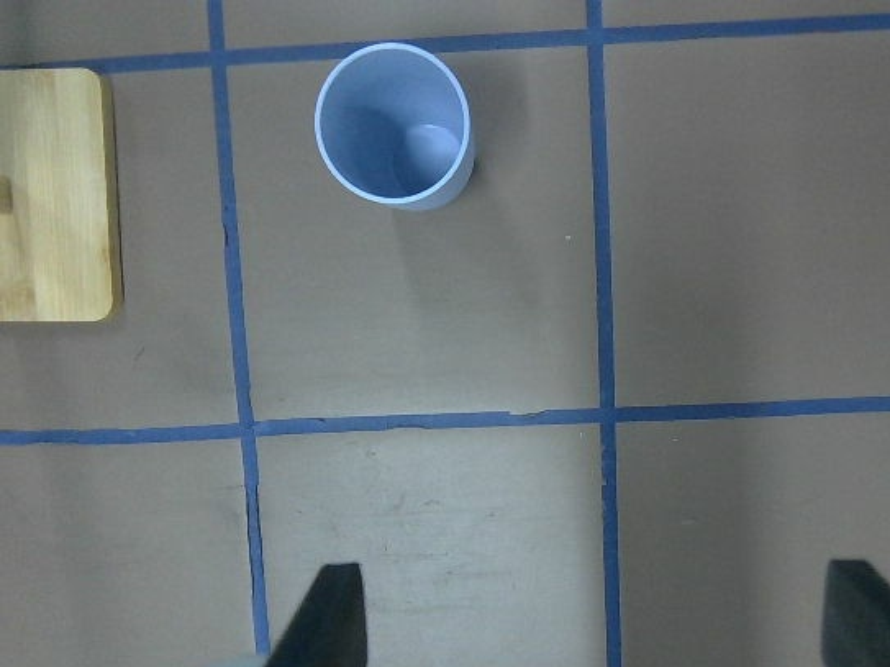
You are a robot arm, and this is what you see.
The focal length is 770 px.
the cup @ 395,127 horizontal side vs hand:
left
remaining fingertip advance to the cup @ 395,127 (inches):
13.4
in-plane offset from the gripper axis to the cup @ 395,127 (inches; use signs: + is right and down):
-4.2, -5.2
